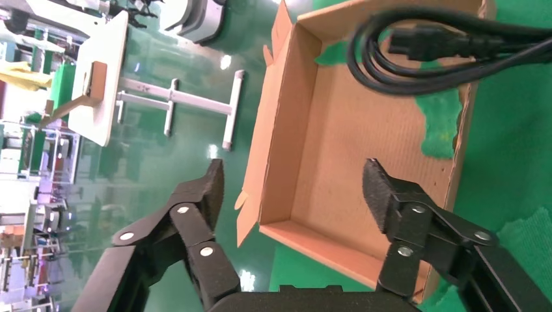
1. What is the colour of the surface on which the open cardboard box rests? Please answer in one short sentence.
The surface is green.
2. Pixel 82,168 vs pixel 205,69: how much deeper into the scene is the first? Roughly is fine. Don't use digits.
two hundred eight centimetres
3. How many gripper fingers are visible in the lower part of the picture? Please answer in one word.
Two
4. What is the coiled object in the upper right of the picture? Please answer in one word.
Cable
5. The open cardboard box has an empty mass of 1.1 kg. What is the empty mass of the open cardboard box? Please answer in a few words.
1.1 kg
